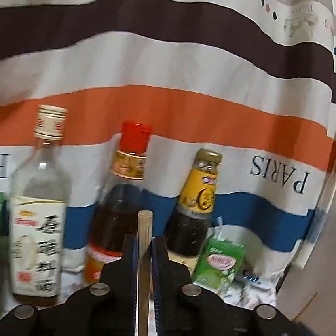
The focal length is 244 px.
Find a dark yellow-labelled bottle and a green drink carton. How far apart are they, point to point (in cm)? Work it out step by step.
Dark yellow-labelled bottle: at (196, 208), depth ≈ 31.1 cm
Green drink carton: at (218, 264), depth ≈ 36.7 cm
Gap across the image ≈ 11.4 cm
Depth gap = 36.7 − 31.1 = 5.6 cm
Straight-line distance = √(gap across the image² + depth gap²) = √(11.4² + 5.6²) = 12.7 cm
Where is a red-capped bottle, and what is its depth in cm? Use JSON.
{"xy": [119, 204], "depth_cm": 28.8}
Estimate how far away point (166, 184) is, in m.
0.322
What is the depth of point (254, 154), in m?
0.374
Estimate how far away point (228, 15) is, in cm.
25.2
